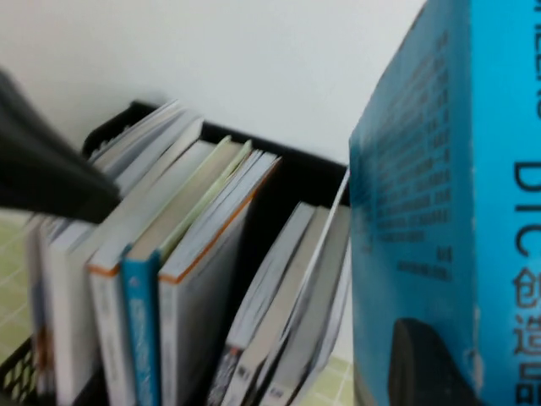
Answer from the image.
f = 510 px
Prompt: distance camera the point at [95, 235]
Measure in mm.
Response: 377 mm

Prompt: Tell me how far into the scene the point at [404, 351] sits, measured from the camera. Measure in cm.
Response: 9.8 cm

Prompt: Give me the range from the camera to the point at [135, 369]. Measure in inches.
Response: 16.6 in

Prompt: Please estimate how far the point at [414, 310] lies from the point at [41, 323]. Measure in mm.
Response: 367 mm

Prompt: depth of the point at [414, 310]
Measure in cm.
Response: 12.3 cm

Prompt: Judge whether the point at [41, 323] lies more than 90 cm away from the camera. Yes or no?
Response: no

